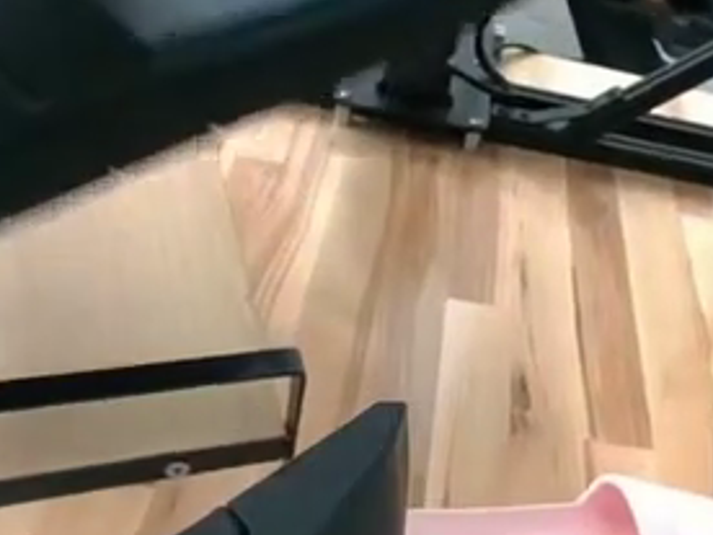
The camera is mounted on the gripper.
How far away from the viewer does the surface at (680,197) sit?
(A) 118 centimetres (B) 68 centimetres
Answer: (B) 68 centimetres
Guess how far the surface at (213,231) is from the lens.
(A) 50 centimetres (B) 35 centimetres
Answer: (B) 35 centimetres
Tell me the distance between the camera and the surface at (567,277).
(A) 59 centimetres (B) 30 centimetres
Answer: (A) 59 centimetres
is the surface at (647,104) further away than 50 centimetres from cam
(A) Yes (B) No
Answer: (A) Yes
